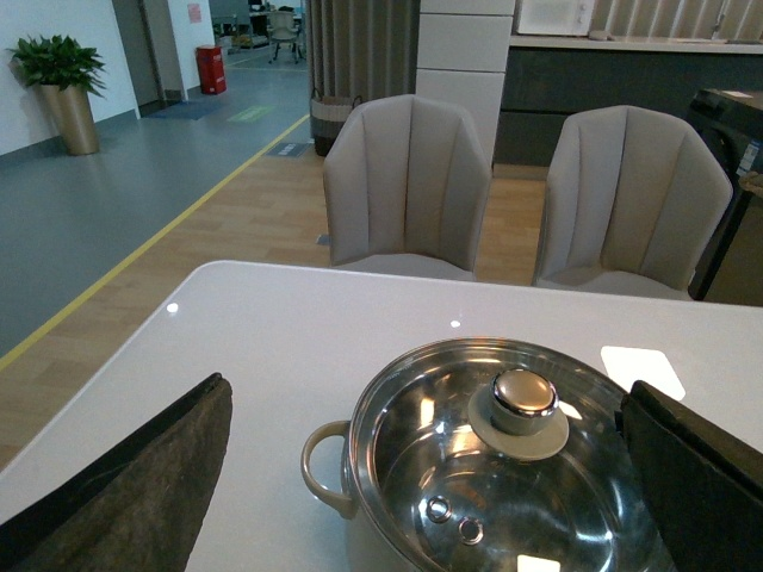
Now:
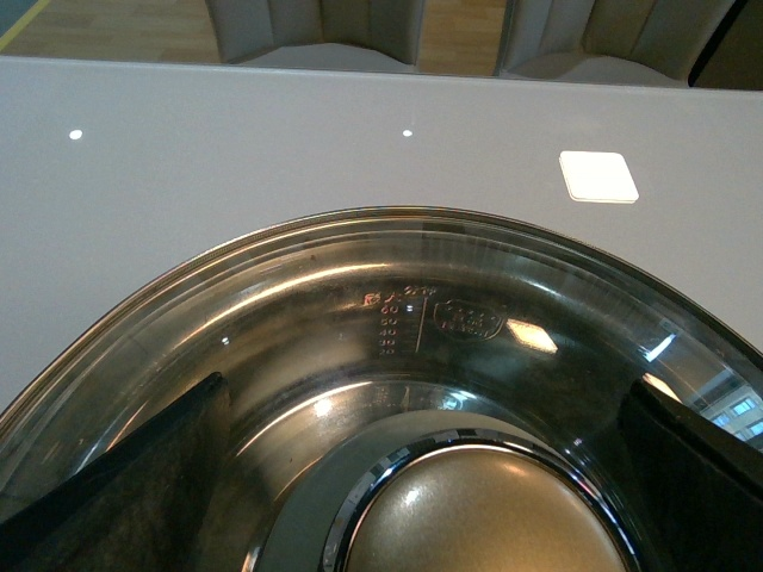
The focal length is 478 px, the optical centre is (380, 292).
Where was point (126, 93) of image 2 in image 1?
[309, 283]
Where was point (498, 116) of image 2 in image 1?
[534, 308]
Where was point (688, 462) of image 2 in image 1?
on the gripper
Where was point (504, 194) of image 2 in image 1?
hidden
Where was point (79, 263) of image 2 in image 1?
[294, 372]
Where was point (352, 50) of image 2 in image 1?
[425, 259]
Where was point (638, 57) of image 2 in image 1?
[645, 273]
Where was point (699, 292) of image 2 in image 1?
hidden
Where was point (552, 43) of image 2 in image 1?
[576, 260]
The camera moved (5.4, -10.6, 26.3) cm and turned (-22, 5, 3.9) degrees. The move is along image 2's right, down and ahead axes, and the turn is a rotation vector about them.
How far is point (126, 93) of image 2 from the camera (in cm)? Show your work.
In image 1: (309, 283)
Lens distortion: small
Without the rotation = (309, 283) rotated by (22, -5, -3.9) degrees = (250, 94)
Disparity in x = 250 − 126 = 124 px
Pixels from centre = 250 − 380 = -130 px
Depth = (focal length × move right − pixels from centre × move ahead) ÷ disparity = (478 × 5.4 − (-130) × 26.3) ÷ 124 = (2581.2 − (-3419)) ÷ 124 = 6000.2 ÷ 124 = 48.4 cm
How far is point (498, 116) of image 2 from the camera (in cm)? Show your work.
In image 1: (534, 308)
Lens distortion: small
Without the rotation = (534, 308) rotated by (22, -5, -3.9) degrees = (492, 109)
Disparity in y = 109 − 116 = -7 px, too small to triangulate
Depth ≈ 46.9 cm
